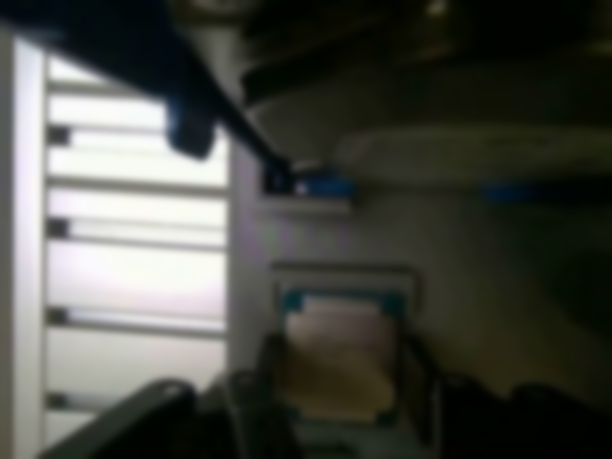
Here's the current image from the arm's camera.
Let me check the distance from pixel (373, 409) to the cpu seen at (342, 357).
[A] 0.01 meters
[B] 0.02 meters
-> B
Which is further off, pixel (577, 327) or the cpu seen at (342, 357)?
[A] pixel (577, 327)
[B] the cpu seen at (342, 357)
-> A
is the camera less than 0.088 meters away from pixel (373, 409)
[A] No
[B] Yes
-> A
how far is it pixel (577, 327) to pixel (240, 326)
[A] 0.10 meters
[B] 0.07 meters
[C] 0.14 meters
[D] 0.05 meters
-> C
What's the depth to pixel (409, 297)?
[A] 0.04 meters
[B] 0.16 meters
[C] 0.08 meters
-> B
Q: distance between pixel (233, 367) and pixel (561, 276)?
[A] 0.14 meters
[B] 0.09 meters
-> A
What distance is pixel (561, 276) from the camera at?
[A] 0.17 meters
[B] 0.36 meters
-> A
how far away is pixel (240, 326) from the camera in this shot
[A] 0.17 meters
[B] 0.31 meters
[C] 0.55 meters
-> A
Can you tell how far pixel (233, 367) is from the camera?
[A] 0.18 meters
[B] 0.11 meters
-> A
